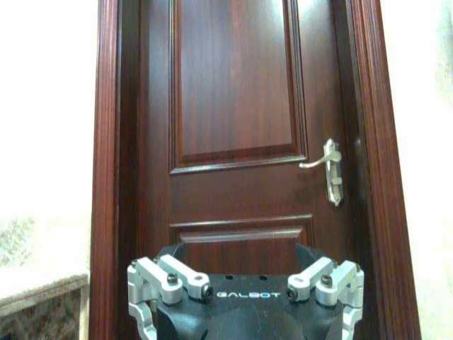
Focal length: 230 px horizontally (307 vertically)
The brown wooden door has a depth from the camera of 75.0 cm.
